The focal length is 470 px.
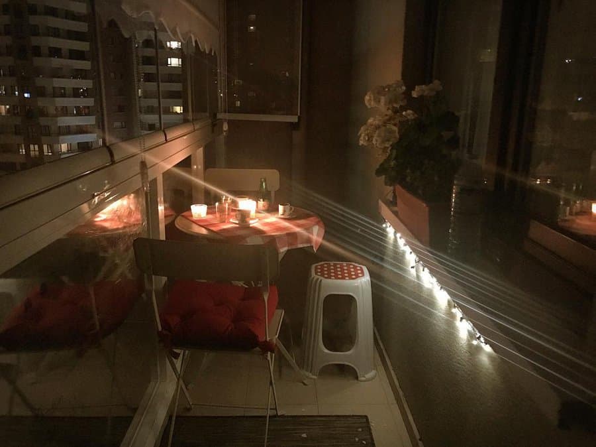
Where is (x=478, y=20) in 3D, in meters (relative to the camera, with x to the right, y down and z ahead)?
(0.81, -0.90, 2.10)

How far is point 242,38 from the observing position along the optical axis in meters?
4.49

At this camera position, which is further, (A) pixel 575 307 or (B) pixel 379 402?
(B) pixel 379 402

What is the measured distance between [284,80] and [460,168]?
2.78 m

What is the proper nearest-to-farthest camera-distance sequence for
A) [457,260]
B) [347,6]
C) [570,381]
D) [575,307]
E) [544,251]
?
[570,381] → [575,307] → [544,251] → [457,260] → [347,6]

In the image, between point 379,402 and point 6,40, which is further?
point 379,402

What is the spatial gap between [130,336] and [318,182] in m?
2.89

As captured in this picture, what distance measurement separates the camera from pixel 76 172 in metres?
1.28

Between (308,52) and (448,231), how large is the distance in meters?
3.06

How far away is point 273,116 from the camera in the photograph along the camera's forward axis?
4547mm

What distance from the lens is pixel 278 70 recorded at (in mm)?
4504

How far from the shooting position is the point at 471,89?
215 centimetres

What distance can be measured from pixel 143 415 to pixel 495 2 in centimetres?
229

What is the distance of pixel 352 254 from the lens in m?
4.32

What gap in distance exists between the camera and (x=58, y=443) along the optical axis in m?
1.60

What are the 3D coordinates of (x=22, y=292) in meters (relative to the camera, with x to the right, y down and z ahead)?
(-0.80, 0.20, 1.35)

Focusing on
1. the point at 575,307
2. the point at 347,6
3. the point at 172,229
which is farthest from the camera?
the point at 347,6

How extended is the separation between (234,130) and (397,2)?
2279 mm

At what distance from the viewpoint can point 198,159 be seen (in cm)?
380

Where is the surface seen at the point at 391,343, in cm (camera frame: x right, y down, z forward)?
(54, 69, 269)

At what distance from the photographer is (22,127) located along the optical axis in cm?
109

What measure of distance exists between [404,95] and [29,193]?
1954 millimetres

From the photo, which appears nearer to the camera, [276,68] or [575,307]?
[575,307]
